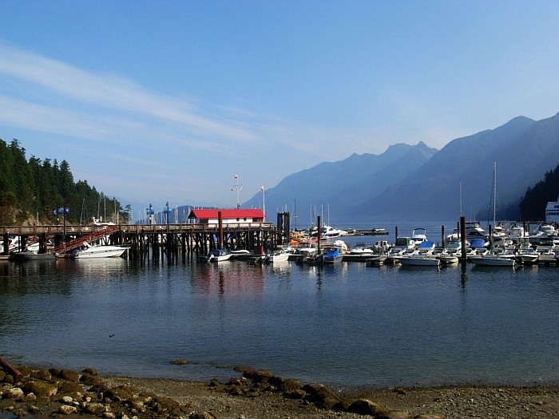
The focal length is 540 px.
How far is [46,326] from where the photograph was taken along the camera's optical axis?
111 feet

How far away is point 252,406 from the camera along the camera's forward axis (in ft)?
61.2

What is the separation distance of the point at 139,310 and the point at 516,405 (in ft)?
89.4

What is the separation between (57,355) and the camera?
26.8 meters

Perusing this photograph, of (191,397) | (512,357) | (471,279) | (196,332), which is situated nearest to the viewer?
(191,397)

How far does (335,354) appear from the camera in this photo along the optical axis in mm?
26109

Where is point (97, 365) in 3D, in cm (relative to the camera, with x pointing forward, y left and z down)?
(2503, 842, 718)

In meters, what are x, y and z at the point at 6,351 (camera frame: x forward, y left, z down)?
(27.55, 13.85, 7.22)

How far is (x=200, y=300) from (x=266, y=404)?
25126mm

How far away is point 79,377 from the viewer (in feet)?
71.8

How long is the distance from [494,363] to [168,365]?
14.7 m

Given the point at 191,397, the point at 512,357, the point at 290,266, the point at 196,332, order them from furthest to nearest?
the point at 290,266, the point at 196,332, the point at 512,357, the point at 191,397

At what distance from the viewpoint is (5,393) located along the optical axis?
18.9 meters

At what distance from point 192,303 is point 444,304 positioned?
18.9m

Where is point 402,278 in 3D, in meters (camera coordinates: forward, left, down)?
(56.47, -12.76, 7.23)

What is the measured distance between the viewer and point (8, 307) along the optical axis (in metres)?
40.2

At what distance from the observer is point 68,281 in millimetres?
55594

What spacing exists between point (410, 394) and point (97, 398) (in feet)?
37.1

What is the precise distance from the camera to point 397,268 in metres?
66.2

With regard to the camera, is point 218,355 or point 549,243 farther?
point 549,243

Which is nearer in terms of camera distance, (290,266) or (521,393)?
(521,393)

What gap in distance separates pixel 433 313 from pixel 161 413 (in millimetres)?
23708
